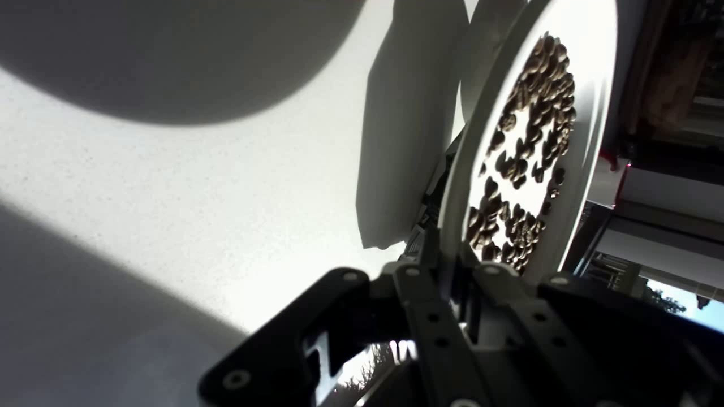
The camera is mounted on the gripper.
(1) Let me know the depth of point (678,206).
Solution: About 1.335 meters from the camera.
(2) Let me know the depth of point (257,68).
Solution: About 0.186 meters from the camera.
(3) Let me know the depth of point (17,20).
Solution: About 0.118 meters from the camera.
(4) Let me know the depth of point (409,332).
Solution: About 0.096 meters from the camera.
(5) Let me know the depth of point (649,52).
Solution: About 1.108 meters from the camera.
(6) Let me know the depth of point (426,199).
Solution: About 0.346 meters from the camera.
